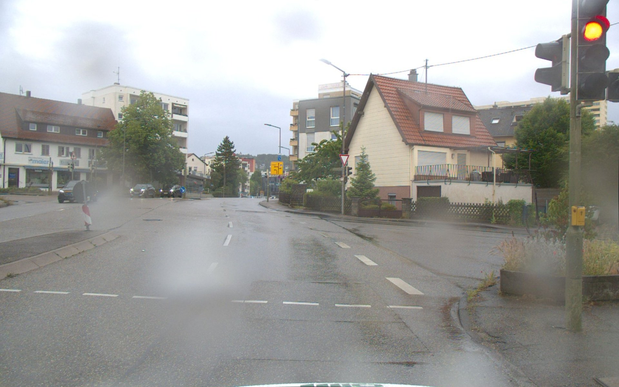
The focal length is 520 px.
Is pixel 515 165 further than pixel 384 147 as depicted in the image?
Yes

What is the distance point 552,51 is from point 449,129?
30.1 meters

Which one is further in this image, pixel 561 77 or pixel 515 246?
pixel 515 246

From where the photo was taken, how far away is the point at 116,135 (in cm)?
7159

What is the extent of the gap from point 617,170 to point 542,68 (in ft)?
85.6

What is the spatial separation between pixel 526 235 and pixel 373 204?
23.3 meters

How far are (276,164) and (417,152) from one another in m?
31.6

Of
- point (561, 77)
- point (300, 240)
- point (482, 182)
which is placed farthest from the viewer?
point (482, 182)

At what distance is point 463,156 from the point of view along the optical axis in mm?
34752

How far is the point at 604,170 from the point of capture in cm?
2890

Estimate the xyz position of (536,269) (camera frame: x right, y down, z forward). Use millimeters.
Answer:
(3029, 1035, 7113)

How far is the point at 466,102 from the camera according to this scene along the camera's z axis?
127 ft

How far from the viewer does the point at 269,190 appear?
6235 cm

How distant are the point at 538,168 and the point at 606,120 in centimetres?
1001

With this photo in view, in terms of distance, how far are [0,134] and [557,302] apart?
7625cm

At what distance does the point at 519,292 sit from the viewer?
7.22m

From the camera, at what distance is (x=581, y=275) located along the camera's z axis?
263 inches

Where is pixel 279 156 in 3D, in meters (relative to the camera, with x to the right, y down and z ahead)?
(-4.23, -3.84, 62.53)

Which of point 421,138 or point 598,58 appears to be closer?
point 598,58

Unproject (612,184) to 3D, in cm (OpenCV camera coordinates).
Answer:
(1669, -33, 2916)

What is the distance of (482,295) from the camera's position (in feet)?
24.2

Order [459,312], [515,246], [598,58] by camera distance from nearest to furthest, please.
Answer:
[598,58], [459,312], [515,246]

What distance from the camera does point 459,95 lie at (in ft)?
128
